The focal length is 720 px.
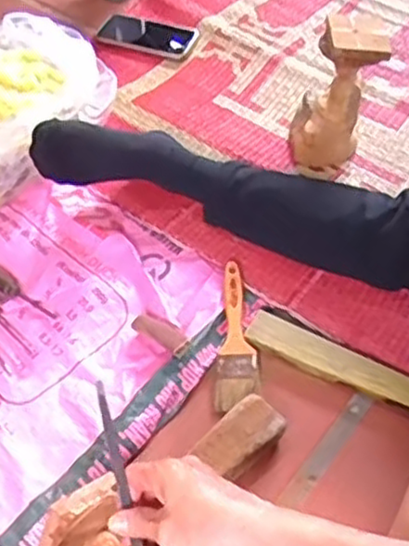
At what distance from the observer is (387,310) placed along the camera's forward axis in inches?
31.67

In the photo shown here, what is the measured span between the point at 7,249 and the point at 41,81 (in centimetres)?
22.6

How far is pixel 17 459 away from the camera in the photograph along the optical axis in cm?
71.6

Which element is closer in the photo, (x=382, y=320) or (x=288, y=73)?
(x=382, y=320)

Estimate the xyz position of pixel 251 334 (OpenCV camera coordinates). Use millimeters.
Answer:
(51, 66, 773)

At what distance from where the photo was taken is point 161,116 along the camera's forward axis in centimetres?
102.0

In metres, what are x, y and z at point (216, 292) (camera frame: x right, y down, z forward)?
(0.014, 0.023, 0.814)

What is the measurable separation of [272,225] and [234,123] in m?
0.23

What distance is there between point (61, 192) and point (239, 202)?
0.764ft

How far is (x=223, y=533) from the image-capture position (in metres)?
0.52

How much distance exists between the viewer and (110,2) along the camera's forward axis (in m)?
1.23

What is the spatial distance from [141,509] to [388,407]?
0.29m

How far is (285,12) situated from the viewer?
118.1cm

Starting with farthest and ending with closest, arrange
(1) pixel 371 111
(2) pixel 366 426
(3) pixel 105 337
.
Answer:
(1) pixel 371 111
(3) pixel 105 337
(2) pixel 366 426

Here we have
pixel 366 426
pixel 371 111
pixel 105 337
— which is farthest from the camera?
pixel 371 111

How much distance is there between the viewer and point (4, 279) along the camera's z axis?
2.778 ft

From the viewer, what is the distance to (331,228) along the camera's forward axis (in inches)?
31.44

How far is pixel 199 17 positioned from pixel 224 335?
1.981 ft

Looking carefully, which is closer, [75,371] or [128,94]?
[75,371]

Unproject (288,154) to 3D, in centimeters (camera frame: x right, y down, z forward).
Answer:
(11.1, -15.5, 94.9)

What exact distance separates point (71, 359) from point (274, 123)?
0.45 m

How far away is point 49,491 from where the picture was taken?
0.69 metres

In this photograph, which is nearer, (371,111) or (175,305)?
(175,305)
